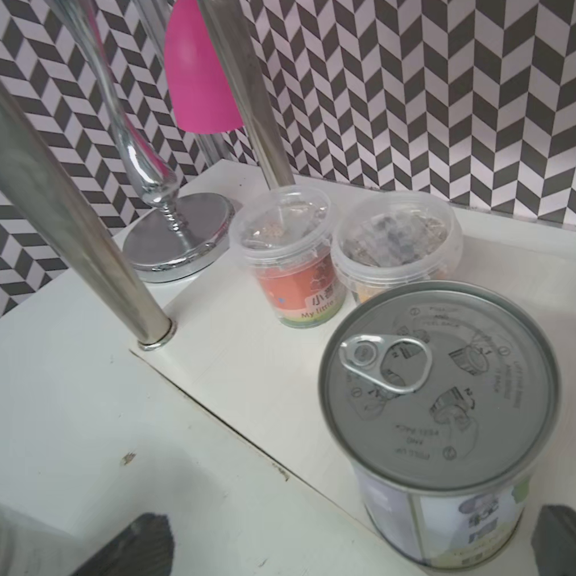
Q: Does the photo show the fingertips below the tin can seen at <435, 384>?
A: Yes.
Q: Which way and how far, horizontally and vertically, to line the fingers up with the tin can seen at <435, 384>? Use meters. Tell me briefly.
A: Slide 0.034 m to the right and 0.010 m up.
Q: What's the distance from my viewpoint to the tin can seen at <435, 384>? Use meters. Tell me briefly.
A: Around 0.126 m.
